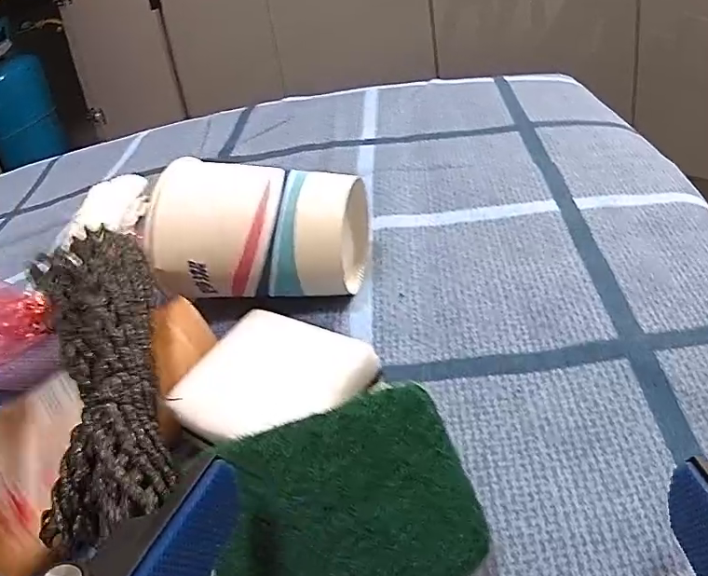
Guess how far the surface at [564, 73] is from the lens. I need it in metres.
~1.047 metres
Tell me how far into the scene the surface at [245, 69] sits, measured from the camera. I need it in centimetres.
~143.0 centimetres
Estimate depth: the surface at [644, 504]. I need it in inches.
~5.8 inches
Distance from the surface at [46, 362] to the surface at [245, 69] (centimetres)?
~132.4 centimetres
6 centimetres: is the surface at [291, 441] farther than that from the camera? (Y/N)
Y
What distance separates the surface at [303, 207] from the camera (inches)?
~9.0 inches
